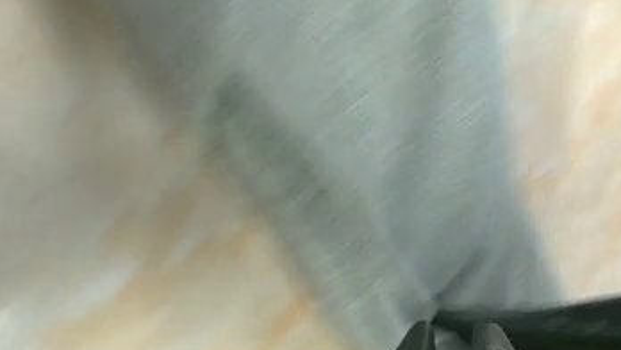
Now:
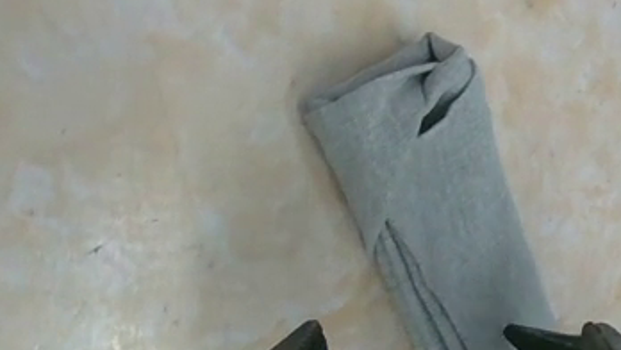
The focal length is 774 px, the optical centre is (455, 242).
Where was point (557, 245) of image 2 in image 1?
[523, 55]
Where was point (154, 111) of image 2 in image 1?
out of view
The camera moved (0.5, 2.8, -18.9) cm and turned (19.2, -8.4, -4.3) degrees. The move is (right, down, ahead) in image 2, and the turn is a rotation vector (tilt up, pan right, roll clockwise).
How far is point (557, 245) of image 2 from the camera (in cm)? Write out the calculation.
In image 1: (523, 55)
Lens distortion: small
Corrected for the turn = (523, 55) rotated by (-19.2, 8.4, 4.3) degrees = (642, 327)
Disparity in x = 642 − 557 = 85 px
Pixels from centre = 642 − 455 = 187 px
Depth = (focal length × move right − pixels from centre × move ahead) / disparity = (774 × 0.5 − 187 × (-18.9)) / 85 = (387 − (-3534.3)) / 85 = 3921.3 / 85 = 46.1 cm
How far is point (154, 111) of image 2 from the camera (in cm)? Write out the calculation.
In image 1: out of view, so can't triangulate
Estimated depth ≈ 27.2 cm
